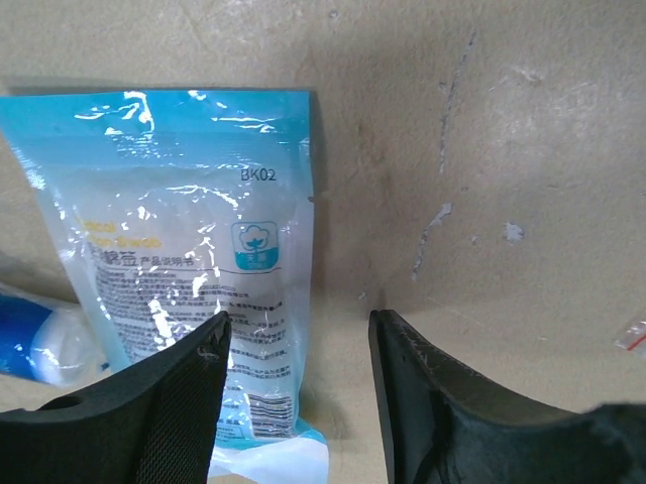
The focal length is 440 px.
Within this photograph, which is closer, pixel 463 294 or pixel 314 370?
pixel 463 294

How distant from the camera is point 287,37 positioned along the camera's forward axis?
0.351ft

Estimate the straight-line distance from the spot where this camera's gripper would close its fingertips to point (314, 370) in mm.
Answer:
41

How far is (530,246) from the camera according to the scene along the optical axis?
0.13 m

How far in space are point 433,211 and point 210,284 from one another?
0.07 metres

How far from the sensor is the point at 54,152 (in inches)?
4.95

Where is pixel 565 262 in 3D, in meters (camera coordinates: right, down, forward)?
(0.073, 0.006, 0.129)

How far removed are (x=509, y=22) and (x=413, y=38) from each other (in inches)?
0.84

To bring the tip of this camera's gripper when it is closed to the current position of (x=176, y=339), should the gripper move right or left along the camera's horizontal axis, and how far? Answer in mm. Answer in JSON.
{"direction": "left", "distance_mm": 45}

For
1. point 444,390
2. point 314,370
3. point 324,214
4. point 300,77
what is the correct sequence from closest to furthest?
point 444,390 → point 300,77 → point 324,214 → point 314,370

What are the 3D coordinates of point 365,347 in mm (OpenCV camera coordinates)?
(16, 40, 166)

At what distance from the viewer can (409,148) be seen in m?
0.12

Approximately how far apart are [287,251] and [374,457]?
5.28 inches

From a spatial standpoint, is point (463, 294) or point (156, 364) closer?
point (156, 364)

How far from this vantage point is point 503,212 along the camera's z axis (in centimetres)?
12.3

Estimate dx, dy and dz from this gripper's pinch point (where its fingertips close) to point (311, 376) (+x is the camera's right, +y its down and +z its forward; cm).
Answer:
(0.0, 3.0, 3.4)

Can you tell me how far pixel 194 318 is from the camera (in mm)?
143

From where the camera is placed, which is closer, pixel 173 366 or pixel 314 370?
pixel 173 366

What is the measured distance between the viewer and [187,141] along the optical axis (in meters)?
0.12

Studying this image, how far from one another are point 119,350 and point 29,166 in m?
0.07

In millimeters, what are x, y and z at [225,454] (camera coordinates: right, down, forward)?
(-42, 91, 185)

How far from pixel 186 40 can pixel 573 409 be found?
0.18 metres

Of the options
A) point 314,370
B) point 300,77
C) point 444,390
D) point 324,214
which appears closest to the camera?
point 444,390

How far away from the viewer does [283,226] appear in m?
0.13

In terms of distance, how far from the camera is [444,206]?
126 millimetres

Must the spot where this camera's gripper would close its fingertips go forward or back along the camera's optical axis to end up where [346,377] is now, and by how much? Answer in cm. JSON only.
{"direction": "forward", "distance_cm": 3.0}

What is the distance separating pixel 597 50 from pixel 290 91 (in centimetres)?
7.3
